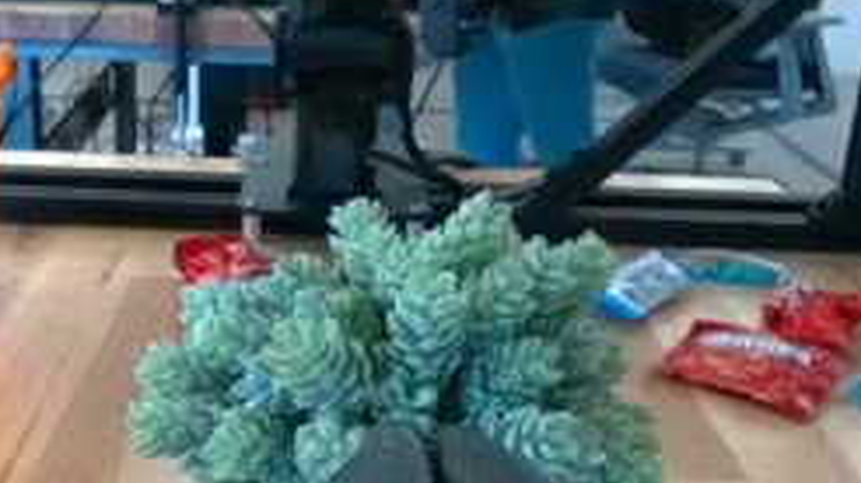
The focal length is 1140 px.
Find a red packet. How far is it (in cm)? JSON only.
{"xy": [740, 362], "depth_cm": 57.8}
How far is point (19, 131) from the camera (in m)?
1.897
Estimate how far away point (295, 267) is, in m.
0.344
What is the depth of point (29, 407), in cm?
52.2
